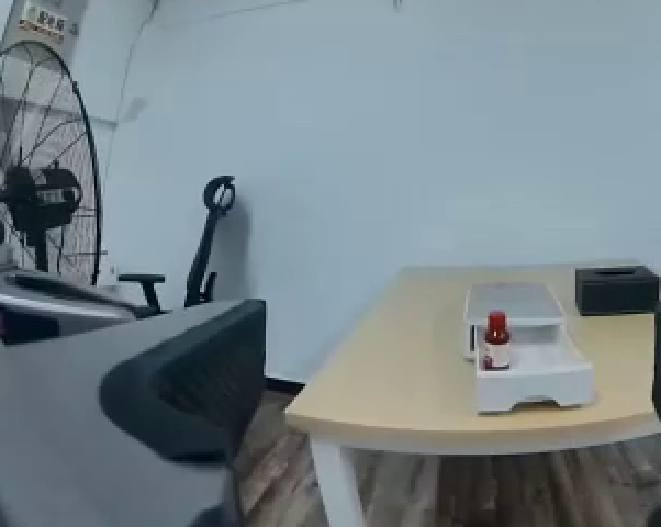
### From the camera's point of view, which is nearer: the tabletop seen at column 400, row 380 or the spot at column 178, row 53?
the tabletop seen at column 400, row 380

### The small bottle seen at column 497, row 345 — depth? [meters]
approx. 0.53 m

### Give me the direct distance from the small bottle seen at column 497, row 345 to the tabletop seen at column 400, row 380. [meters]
approx. 0.18 m

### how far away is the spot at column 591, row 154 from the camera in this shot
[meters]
approx. 1.07 m

